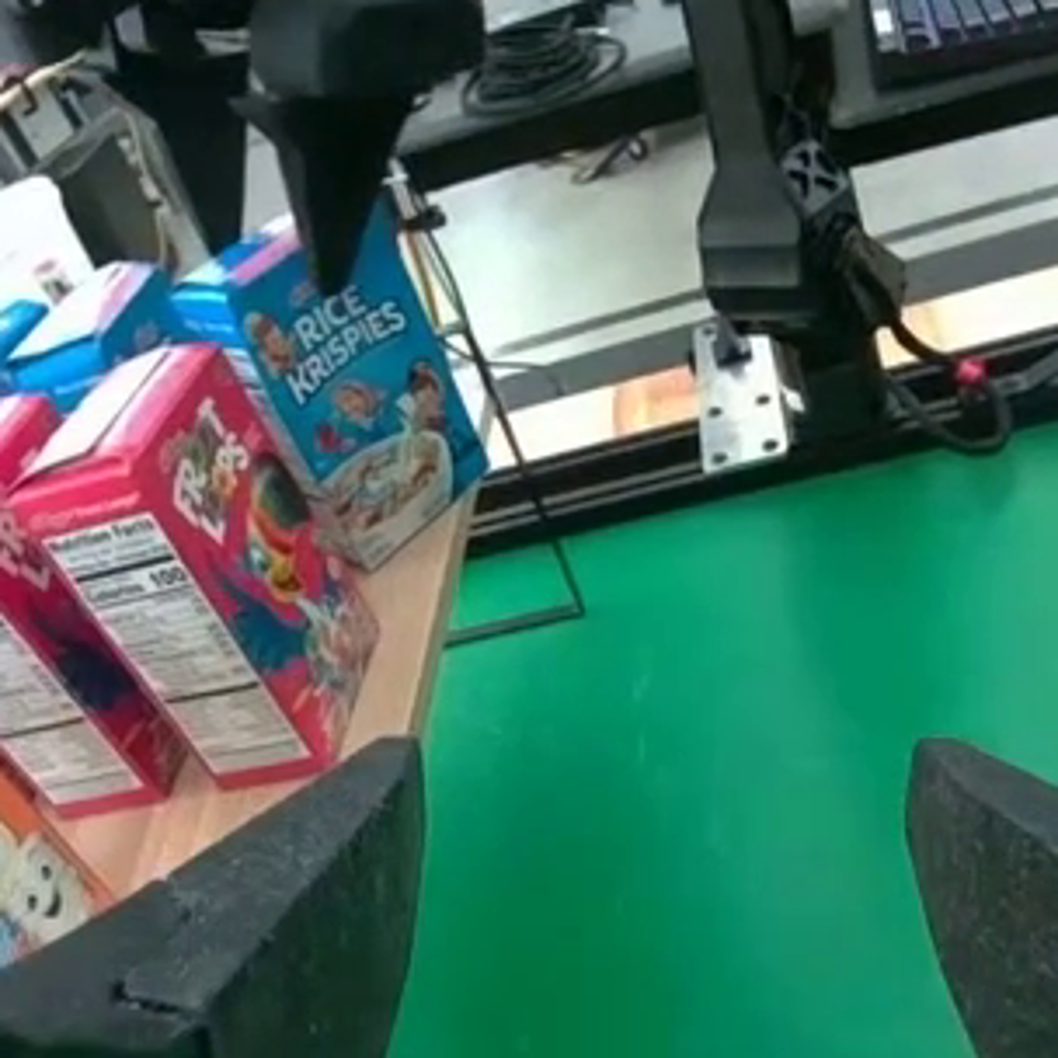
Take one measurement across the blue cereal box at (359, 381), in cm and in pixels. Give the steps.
Physical span ≈ 12.3 cm
Edge pixels: (261, 235), (444, 506)
Span in pixels = sqrt((444 - 261)^2 + (506 - 235)^2) = 327 px
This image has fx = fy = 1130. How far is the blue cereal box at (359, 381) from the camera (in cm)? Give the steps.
Distance = focal length * physical span / span in pixels = 1130 * 12.3 / 327 = 42.5 cm
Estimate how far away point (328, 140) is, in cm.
35.2
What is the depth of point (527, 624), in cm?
62.7
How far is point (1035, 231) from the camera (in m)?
2.455
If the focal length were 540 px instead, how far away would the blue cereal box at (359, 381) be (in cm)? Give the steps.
Distance = focal length * physical span / span in pixels = 540 * 12.3 / 327 = 20.3 cm
